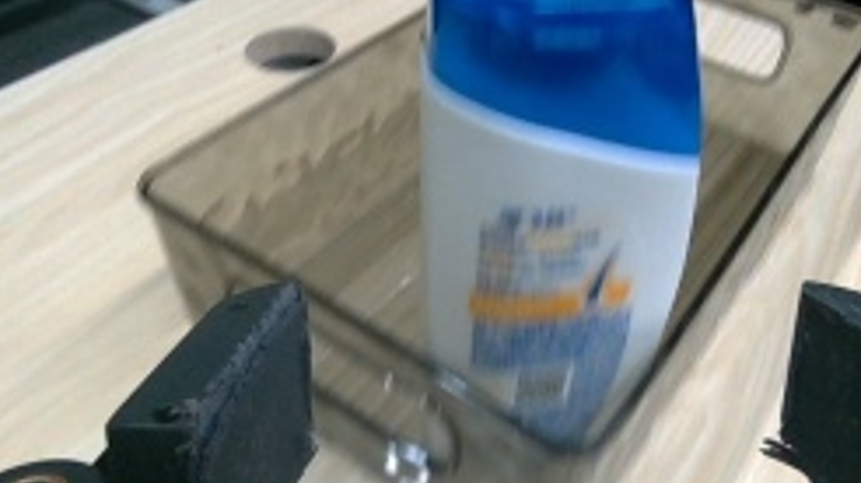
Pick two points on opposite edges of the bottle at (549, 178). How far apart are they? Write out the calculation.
Real size: about 5.5 cm
Opposite edges: (421, 178), (698, 178)
Apparent size = 698 - 421 = 277 px
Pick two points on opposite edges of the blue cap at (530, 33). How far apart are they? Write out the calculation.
Real size: about 4.5 cm
Opposite edges: (432, 33), (694, 33)
Apparent size = 694 - 432 = 262 px
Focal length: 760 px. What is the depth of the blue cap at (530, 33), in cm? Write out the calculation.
Distance from the camera = focal length * real size / apparent size = 760 * 4.5 / 262 = 13.1 cm
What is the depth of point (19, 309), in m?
0.284
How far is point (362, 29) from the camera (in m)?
0.441
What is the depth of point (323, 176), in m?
0.297
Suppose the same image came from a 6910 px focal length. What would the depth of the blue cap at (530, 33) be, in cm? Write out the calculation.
Distance from the camera = focal length * real size / apparent size = 6910 * 4.5 / 262 = 118.7 cm
